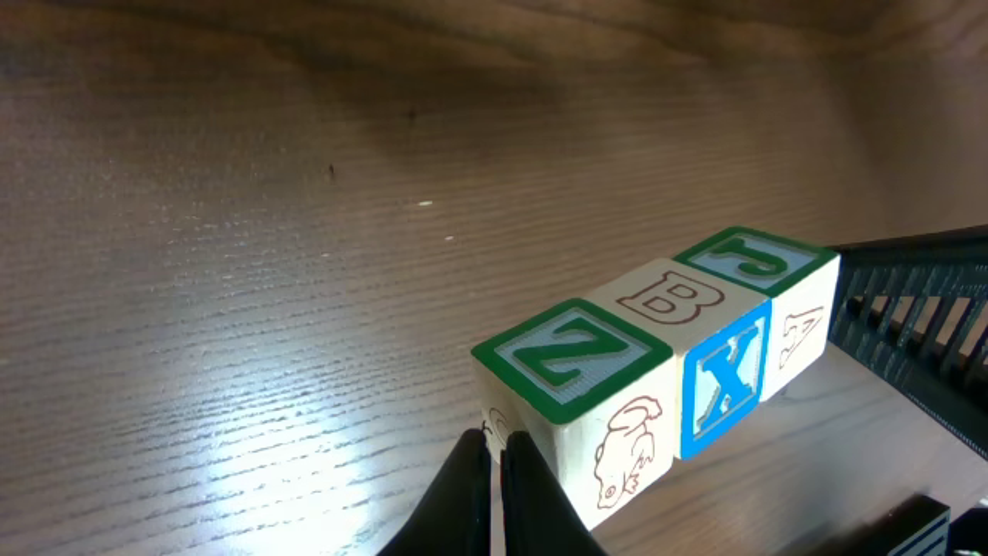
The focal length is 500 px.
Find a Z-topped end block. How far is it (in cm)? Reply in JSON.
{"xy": [625, 376], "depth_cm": 8.8}
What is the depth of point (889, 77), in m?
0.327
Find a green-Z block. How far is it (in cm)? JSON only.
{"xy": [575, 354], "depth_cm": 9.5}
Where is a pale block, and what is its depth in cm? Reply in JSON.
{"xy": [695, 309], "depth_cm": 10.4}
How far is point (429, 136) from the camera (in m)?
0.200
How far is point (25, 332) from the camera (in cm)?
15.5
